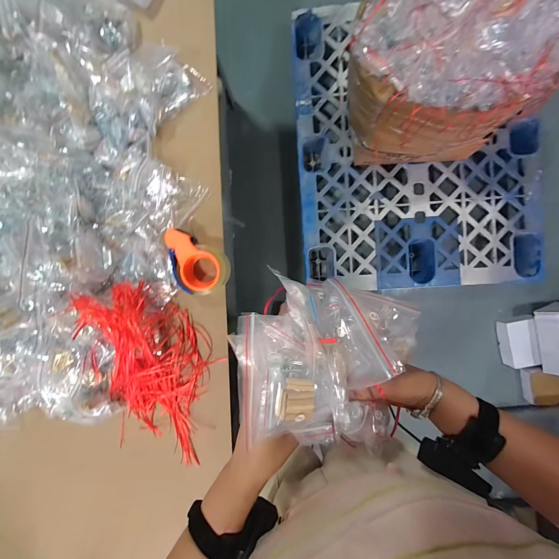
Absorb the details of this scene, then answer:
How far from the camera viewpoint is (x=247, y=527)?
0.332 m

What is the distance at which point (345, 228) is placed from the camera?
1139 millimetres

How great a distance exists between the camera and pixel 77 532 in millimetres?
615

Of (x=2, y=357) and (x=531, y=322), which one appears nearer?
(x=2, y=357)

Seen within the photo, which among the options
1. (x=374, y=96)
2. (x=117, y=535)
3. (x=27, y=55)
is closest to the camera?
(x=27, y=55)

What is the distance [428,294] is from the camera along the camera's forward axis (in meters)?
1.267

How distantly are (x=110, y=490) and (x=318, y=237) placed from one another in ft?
3.385

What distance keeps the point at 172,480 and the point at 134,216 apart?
0.690m

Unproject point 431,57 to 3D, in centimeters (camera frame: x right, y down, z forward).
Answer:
(37.4, -55.0, 66.6)

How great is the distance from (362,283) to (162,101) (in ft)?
3.011

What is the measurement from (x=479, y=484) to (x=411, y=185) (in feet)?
3.574

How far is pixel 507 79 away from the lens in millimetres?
712

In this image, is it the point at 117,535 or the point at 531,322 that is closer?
the point at 117,535

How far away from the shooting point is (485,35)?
664mm

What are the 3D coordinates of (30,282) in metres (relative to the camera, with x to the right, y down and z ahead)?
(-0.448, 0.005, 0.486)

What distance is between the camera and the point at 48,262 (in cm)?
50.1

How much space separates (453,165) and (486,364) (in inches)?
35.99

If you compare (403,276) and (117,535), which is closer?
(117,535)

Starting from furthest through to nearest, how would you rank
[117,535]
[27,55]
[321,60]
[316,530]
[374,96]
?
[321,60] > [374,96] > [117,535] > [27,55] > [316,530]

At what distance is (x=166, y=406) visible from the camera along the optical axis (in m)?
0.619

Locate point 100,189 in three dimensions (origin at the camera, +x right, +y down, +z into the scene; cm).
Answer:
(-36.9, -18.7, 55.7)

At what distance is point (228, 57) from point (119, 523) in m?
1.787

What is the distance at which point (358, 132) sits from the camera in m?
0.980
